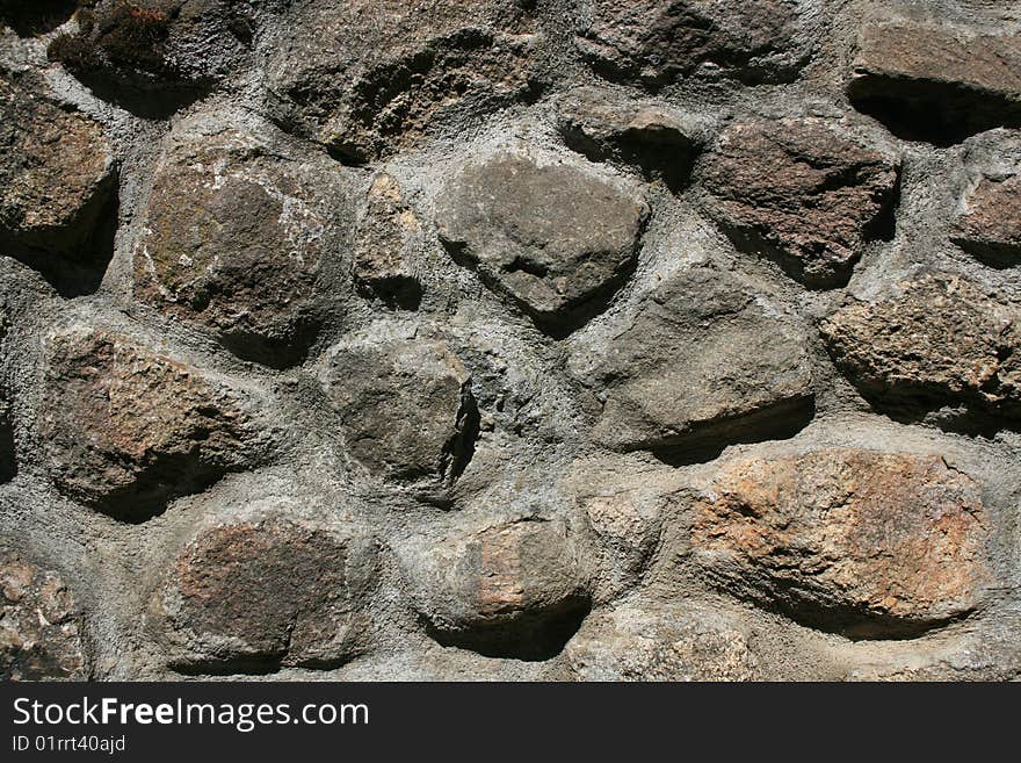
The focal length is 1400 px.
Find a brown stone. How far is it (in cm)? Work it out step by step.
Location: (847, 538)
Edges: (694, 524), (984, 552)
Size in pixels = √((984 − 694)² + (552 − 524)²) = 291 px
Physical size ≈ 29.7 cm
Depth = focal length × physical size / size in pixels = 1400 × 29.7 / 291 = 142.9 cm
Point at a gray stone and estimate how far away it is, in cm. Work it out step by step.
Location: (699, 367)
Edges: (594, 390), (805, 342)
Size in pixels = √((805 − 594)² + (390 − 342)²) = 216 px
Physical size ≈ 22.2 cm
Depth = focal length × physical size / size in pixels = 1400 × 22.2 / 216 = 143.9 cm
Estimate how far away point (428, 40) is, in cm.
141.8
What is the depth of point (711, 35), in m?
1.40
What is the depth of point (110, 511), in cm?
149.7
